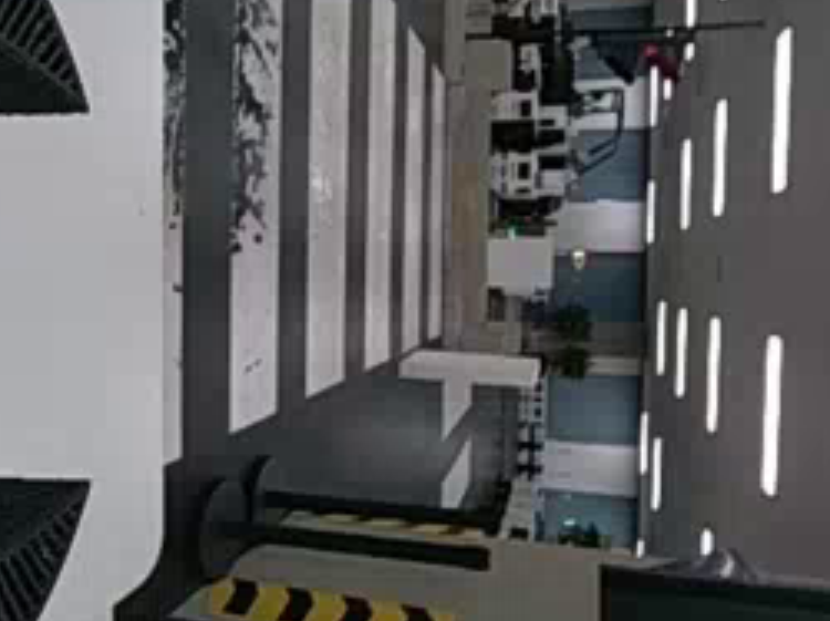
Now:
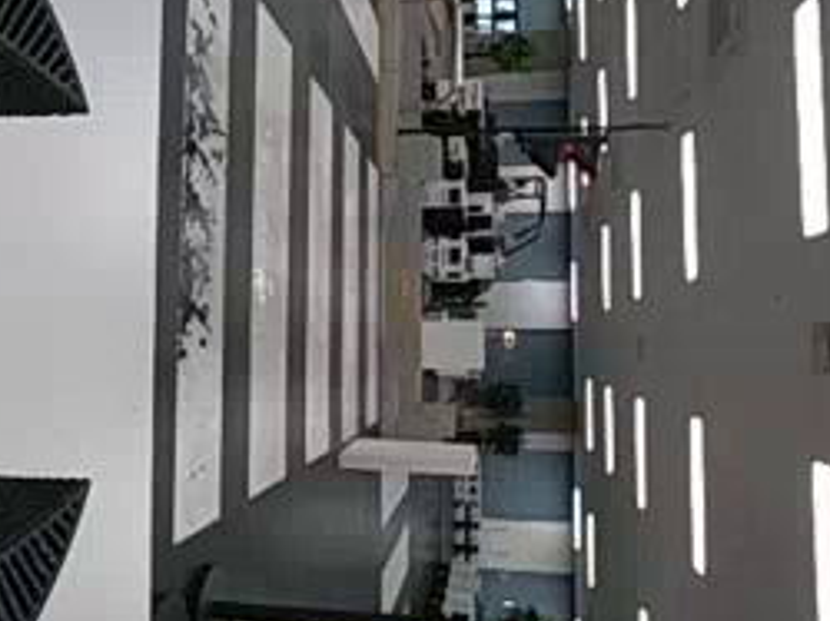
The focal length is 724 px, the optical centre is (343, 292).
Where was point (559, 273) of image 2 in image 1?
[635, 194]
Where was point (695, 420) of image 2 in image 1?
[774, 339]
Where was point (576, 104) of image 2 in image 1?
[661, 11]
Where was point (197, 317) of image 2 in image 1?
[252, 212]
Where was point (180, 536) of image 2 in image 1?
[237, 426]
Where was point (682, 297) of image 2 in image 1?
[768, 210]
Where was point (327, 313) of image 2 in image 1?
[388, 221]
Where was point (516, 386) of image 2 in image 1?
[585, 309]
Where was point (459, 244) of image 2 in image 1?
[529, 159]
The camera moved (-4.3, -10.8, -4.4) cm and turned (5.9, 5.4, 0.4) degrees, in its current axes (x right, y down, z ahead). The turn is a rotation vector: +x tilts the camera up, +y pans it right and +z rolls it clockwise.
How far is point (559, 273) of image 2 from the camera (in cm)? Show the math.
In image 1: (635, 194)
Lens distortion: small
With the camera's turn undone = (635, 194) rotated by (-5.9, -5.4, -0.4) degrees = (556, 269)
Parallax in y = 269 - 273 = -4 px, too small to triangulate
Depth by eye ~ 1283.6 cm
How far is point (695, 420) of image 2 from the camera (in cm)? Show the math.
In image 1: (774, 339)
Lens distortion: small
With the camera's turn undone = (774, 339) rotated by (-5.9, -5.4, -0.4) degrees = (691, 408)
Parallax in y = 408 - 420 = -12 px
Pixels from centre = 408 - 292 = 116 px
Depth = (focal length * move down - pixels from centre * move ahead) / parallax = (724 * (-10.8) - 116 * (-4.4)) / (-12) = (-7819.2 - (-510.4)) / (-12) = -7308.8 / (-12) = 609.1 cm
